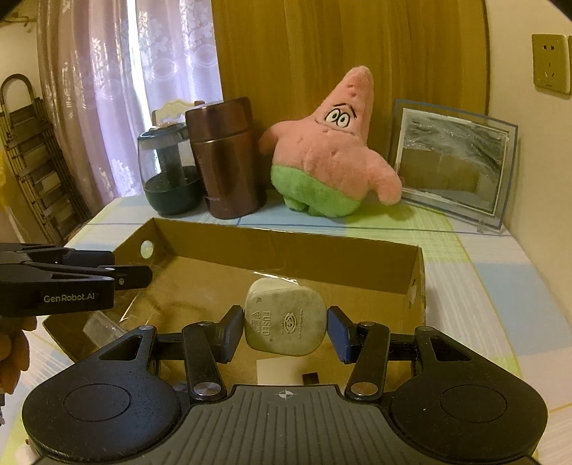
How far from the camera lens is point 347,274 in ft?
0.903

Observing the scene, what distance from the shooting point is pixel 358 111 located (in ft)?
1.154

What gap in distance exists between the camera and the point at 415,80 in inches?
13.89

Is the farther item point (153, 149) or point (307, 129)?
point (153, 149)

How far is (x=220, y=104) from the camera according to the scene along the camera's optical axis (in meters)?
0.351

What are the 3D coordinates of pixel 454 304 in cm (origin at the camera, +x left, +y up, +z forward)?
(-18.2, -6.2, 24.3)

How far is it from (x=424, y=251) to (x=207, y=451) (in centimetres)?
34.5

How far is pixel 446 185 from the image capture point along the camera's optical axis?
1.205 feet

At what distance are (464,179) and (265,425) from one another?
0.437 m

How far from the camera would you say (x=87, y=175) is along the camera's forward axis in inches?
59.45

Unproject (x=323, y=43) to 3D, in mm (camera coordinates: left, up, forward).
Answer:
(-61, 336, 343)

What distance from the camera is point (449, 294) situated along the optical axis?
0.839 ft

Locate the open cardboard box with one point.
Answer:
(293, 254)

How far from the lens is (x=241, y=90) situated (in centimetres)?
41.0

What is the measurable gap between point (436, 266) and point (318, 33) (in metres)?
0.400

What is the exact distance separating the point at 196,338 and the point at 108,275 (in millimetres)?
111

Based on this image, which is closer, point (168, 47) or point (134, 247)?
point (134, 247)

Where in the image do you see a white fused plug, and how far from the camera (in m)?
(285, 322), 0.132 m
